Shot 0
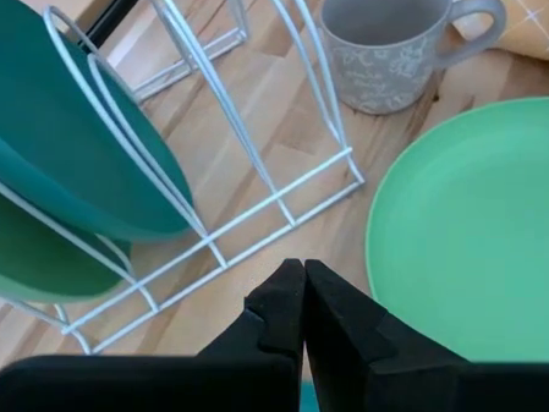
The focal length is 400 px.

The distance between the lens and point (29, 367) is 3 centimeters.
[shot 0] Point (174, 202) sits 29 centimeters from the camera.
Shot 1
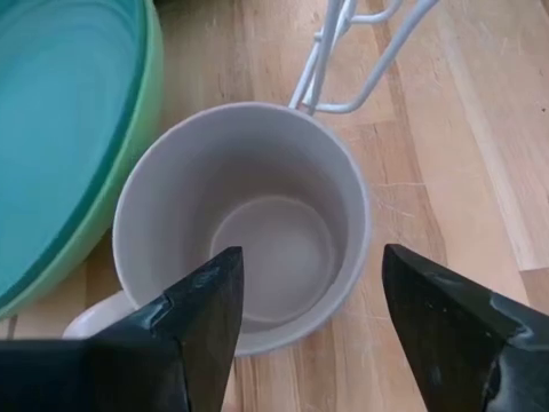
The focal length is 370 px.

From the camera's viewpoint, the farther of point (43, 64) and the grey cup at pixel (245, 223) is point (43, 64).
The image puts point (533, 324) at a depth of 6 centimeters.
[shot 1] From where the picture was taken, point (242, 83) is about 29 centimeters away.
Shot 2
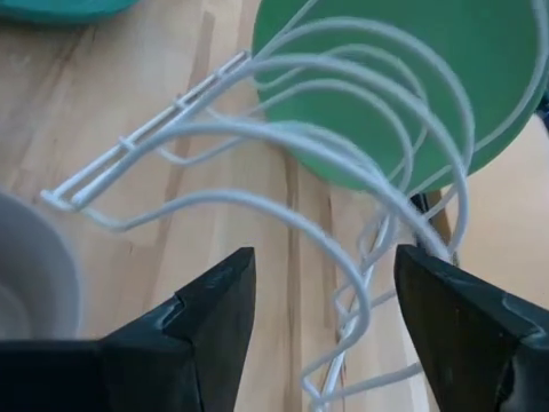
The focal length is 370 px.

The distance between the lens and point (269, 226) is 35 centimeters.
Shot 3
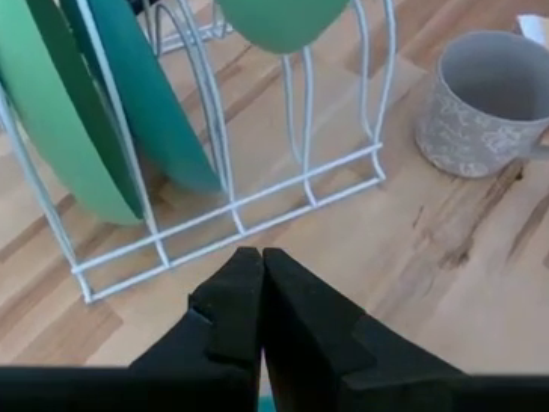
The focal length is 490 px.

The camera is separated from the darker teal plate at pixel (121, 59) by 24 centimeters.
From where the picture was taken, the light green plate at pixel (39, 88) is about 23 centimeters away.
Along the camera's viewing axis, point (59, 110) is 23 centimeters out.
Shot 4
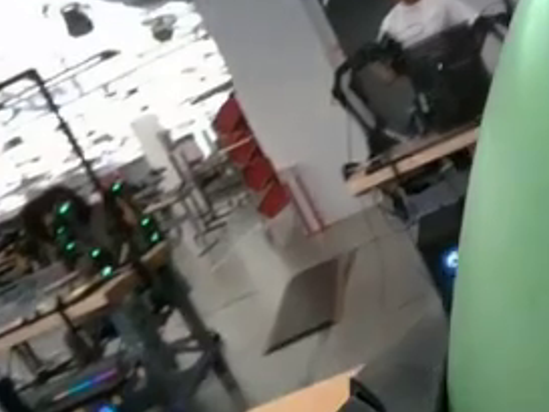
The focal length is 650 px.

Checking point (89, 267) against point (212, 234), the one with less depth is point (89, 267).
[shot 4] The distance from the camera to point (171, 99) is 468 centimeters.
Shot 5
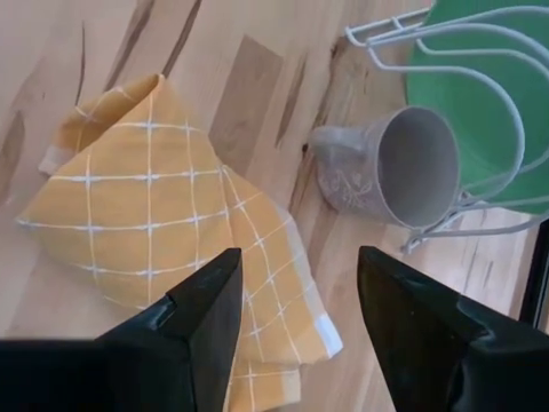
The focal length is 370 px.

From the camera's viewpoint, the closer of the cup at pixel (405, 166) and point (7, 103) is point (7, 103).
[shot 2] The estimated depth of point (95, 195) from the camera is 26 centimeters.
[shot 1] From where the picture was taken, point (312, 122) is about 16 centimeters away.
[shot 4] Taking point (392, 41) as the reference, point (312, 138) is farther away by 163 centimeters.
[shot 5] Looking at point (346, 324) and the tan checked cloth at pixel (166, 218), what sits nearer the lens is the tan checked cloth at pixel (166, 218).
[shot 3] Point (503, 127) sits 41 centimeters from the camera.
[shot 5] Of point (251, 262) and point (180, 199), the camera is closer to point (180, 199).
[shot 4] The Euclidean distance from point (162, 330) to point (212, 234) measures 148 centimeters.
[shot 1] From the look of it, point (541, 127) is 24 centimeters from the camera.
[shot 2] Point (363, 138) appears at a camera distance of 35 centimeters.
